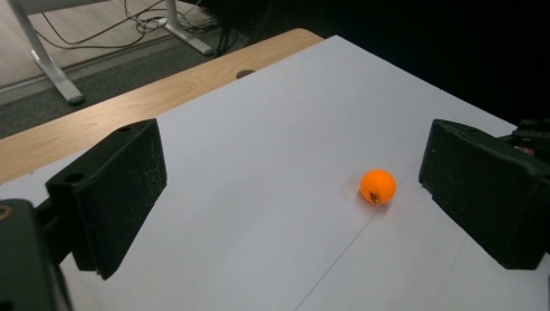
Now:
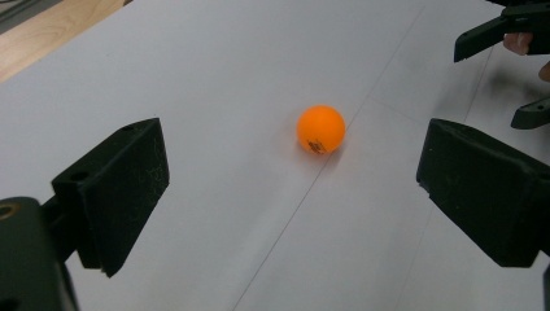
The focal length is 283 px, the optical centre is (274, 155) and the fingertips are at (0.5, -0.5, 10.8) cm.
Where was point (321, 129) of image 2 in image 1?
[380, 184]
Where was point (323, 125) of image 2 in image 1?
[382, 182]
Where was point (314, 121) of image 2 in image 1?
[375, 178]
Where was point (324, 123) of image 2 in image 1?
[383, 181]
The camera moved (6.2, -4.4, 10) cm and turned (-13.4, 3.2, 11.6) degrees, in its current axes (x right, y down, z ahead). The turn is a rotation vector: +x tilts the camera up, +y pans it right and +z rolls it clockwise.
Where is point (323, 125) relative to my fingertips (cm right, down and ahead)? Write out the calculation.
In image 1: (382, 182)
Lens distortion: small
With the camera's turn undone = (382, 182) rotated by (13.4, -3.2, -11.6) degrees = (362, 95)
Parallax in x = 362 - 323 = 39 px
Pixels from centre = 362 - 274 = 88 px
Depth = (focal length × move right - pixels from centre × move ahead) / parallax = (283 × 6.2 - 88 × 10) / 39 = (1754.6 - 880) / 39 = 874.6 / 39 = 22.4 cm
Right of the camera = (x - centre x) × depth / focal length = (323 - 274) × 22.4 / 283 = 3.9 cm
Down from the camera = (y - centre y) × depth / focal length = (125 - 155) × 22.4 / 283 = -2.4 cm
Offset = (right, down, depth) - fingertips = (3.9, -2.4, 22.4) - (0.5, -0.5, 10.8) = (3.4, -1.9, 11.6) cm
Is that point where the fingertips would close? no
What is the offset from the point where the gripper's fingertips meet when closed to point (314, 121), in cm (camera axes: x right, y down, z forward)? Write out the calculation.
In image 1: (375, 178)
Lens distortion: small
With the camera's turn undone = (375, 178) rotated by (13.4, -3.2, -11.6) degrees = (355, 93)
Parallax in x = 355 - 314 = 41 px
Pixels from centre = 355 - 274 = 81 px
Depth = (focal length × move right - pixels from centre × move ahead) / parallax = (283 × 6.2 - 81 × 10) / 41 = (1754.6 - 810) / 41 = 944.6 / 41 = 23.0 cm
Right of the camera = (x - centre x) × depth / focal length = (314 - 274) × 23.0 / 283 = 3.3 cm
Down from the camera = (y - centre y) × depth / focal length = (121 - 155) × 23.0 / 283 = -2.8 cm
Offset = (right, down, depth) - fingertips = (3.3, -2.8, 23.0) - (0.5, -0.5, 10.8) = (2.8, -2.3, 12.2) cm
Is that point where the fingertips would close? no
